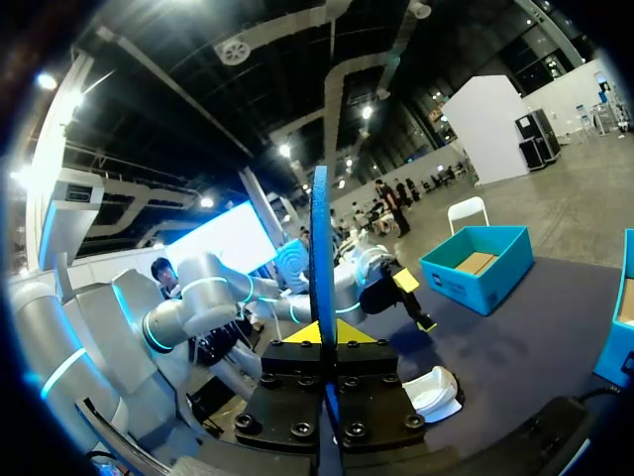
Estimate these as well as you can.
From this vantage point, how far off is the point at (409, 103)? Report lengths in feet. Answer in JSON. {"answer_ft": 20.2}
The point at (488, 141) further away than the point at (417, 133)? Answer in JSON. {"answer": false}
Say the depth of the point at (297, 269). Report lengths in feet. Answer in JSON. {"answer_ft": 11.0}
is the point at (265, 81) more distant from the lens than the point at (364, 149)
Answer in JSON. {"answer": false}
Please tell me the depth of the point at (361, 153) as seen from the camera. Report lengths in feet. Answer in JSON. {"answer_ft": 24.1}
